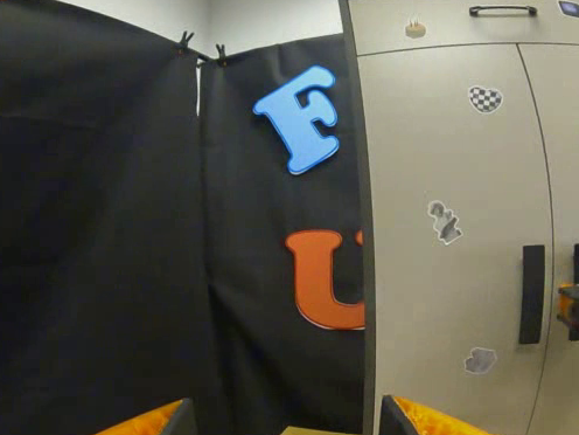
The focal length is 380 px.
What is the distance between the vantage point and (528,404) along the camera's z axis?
0.388 meters

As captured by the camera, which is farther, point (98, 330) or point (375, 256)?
point (98, 330)

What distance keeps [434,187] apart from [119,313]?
30.57 inches

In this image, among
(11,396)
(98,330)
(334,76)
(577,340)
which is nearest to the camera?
(577,340)

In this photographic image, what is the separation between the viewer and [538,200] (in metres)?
0.407

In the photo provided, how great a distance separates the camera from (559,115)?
0.396m

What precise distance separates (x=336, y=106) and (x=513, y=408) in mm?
893

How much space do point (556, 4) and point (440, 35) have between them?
0.753 feet

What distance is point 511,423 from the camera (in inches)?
15.44

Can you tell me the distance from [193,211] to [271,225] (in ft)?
0.754

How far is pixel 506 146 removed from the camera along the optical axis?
1.394ft

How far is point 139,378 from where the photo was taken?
32.61 inches

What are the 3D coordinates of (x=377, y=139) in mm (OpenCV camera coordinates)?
(119, -121, 488)

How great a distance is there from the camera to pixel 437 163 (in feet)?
1.502

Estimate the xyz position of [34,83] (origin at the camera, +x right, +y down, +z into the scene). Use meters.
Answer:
(-0.608, -0.377, 0.691)

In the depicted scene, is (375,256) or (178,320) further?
(178,320)

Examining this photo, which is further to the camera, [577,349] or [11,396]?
[11,396]

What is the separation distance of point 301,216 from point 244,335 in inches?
16.62

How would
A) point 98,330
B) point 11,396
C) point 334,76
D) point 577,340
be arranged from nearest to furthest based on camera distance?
point 577,340 → point 11,396 → point 98,330 → point 334,76

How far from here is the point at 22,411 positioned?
57.6 cm

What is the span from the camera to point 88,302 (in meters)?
0.772

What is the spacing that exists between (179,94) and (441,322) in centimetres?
98.0

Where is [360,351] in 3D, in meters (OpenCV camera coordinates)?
(0.188, 0.402, 0.923)
